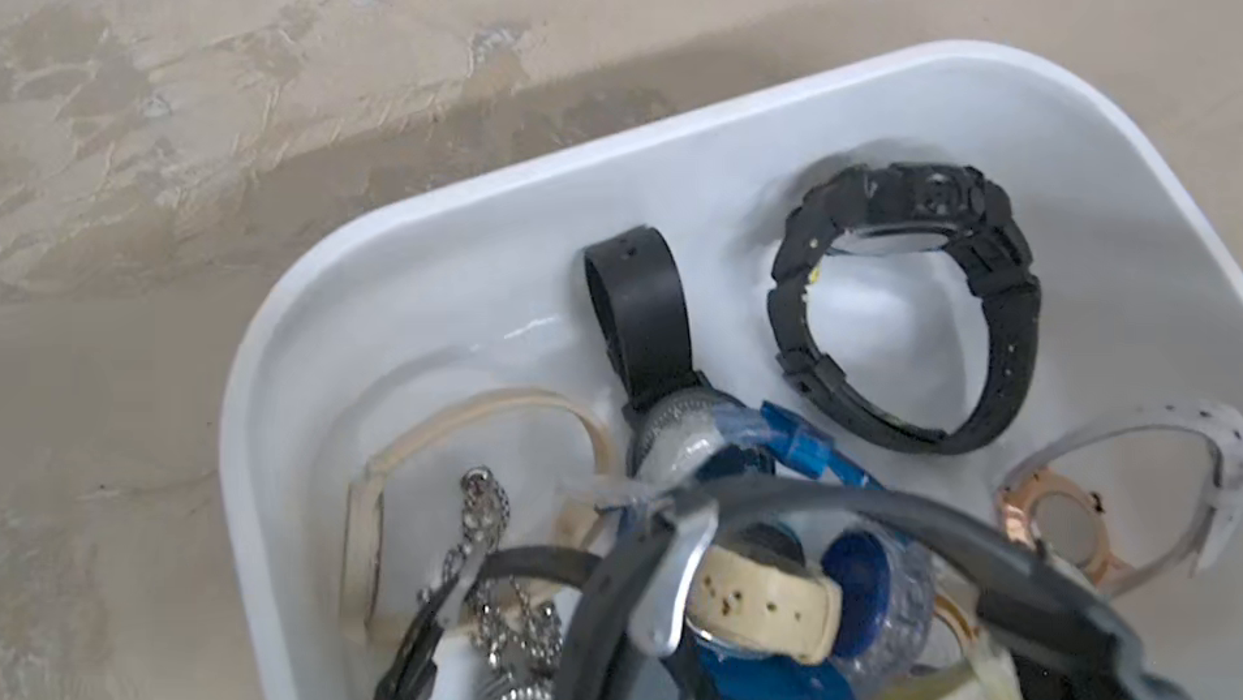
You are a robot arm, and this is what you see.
[request] Depth of the watch at x=940, y=202 from the viewer? (in metres) Just the number.
[reply] 0.230
[request] how wide the watch at x=940, y=202 is? (in metres) Just the number.
[reply] 0.076
